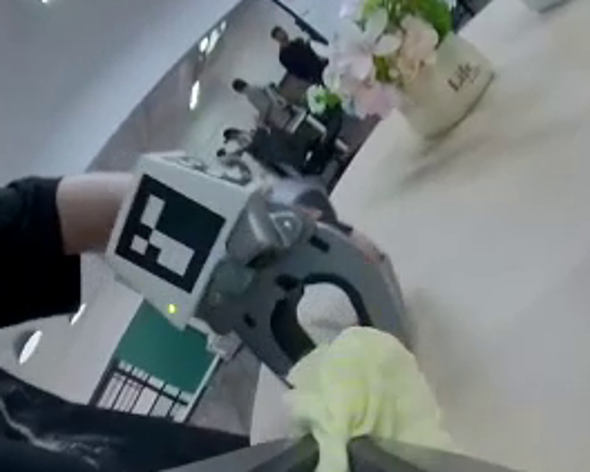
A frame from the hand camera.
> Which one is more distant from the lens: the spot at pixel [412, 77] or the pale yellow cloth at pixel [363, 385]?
The spot at pixel [412, 77]
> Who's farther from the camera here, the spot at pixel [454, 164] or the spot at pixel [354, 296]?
The spot at pixel [454, 164]
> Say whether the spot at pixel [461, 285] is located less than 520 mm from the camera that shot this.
Yes
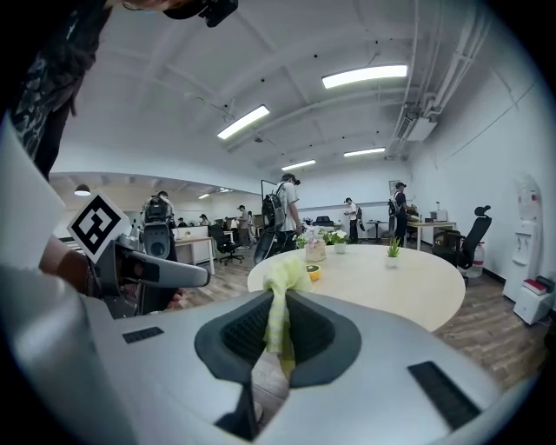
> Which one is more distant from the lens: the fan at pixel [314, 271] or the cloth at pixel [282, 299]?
The fan
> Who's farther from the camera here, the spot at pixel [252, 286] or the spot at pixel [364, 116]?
The spot at pixel [364, 116]
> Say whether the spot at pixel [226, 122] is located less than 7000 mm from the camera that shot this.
Yes
